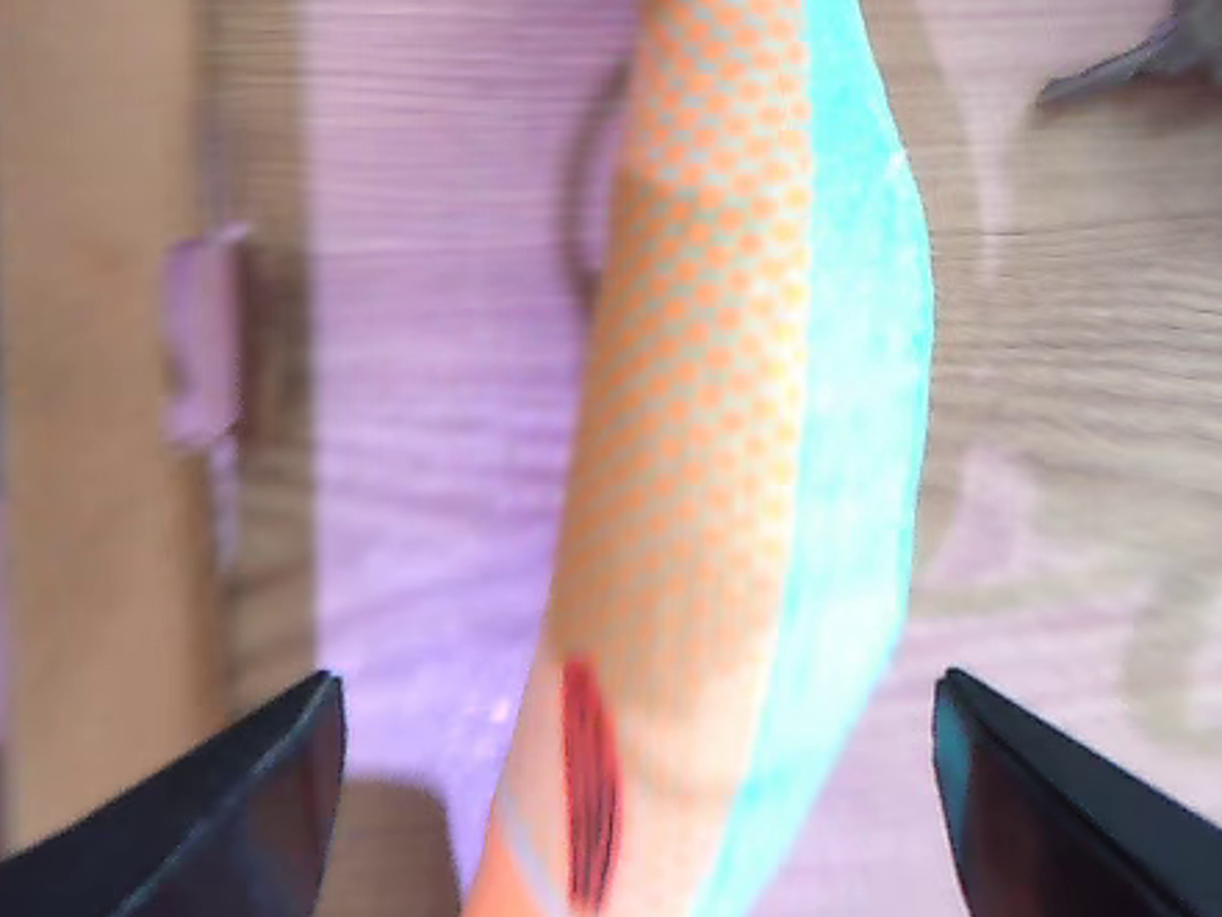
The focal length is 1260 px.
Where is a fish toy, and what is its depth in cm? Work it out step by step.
Pixel: (727, 472)
Opposite edges: (579, 421), (921, 475)
Apparent size = sqrt((921 - 579)^2 + (475 - 421)^2) = 346 px
Actual size ≈ 4.9 cm
Distance = focal length * actual size / apparent size = 1260 * 4.9 / 346 = 17.8 cm
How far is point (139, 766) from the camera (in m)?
0.207
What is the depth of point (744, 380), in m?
0.166
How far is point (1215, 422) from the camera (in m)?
0.209
